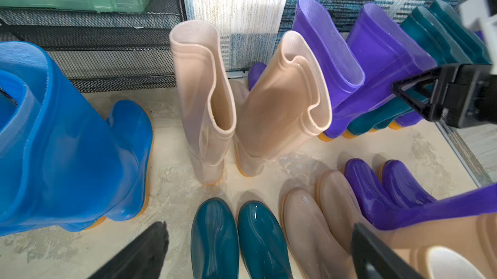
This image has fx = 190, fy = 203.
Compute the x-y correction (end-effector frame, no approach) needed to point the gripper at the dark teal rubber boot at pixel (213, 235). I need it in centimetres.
left by 7.7, down by 20.8
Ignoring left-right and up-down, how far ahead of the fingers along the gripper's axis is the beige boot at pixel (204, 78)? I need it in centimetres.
17.3
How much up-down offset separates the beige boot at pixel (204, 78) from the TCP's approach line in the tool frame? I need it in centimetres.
up by 3.2
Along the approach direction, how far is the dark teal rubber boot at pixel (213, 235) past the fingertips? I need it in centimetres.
14.3
